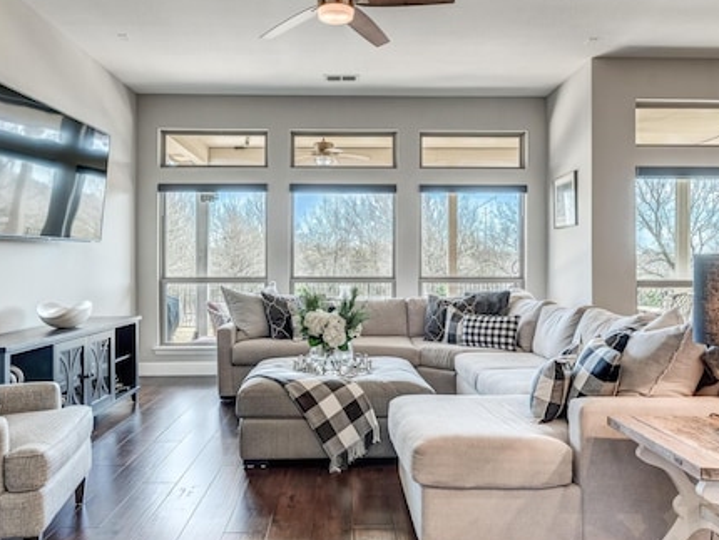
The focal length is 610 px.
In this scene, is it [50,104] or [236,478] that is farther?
[50,104]

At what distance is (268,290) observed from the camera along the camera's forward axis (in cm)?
548

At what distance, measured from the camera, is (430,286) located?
651 cm

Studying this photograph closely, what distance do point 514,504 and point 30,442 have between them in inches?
72.9

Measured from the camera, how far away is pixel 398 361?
14.1 feet

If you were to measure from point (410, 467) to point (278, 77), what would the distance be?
433 centimetres

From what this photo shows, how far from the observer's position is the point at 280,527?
8.67 feet

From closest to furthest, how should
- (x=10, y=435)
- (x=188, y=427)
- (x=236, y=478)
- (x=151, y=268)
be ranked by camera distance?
(x=10, y=435)
(x=236, y=478)
(x=188, y=427)
(x=151, y=268)

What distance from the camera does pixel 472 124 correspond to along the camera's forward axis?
21.0 feet

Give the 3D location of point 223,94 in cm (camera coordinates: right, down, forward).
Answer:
(-141, -182, 625)

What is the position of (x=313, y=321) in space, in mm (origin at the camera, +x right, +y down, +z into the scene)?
(-274, 309, 3608)

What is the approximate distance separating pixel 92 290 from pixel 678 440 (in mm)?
4696

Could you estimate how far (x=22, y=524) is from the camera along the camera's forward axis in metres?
2.17

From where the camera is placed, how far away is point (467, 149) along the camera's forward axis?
6521 millimetres

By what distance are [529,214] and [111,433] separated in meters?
4.55

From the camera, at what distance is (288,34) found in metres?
4.58

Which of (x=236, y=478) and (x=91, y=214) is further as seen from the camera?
(x=91, y=214)

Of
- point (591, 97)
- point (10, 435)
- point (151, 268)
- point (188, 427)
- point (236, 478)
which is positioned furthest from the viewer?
point (151, 268)

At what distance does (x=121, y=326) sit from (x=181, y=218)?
2.00m

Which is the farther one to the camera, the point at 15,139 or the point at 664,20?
the point at 664,20

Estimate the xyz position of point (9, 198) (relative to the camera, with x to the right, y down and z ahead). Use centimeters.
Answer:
(-207, -43, 357)

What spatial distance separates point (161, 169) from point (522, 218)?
3868 millimetres

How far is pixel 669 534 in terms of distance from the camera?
7.01 feet
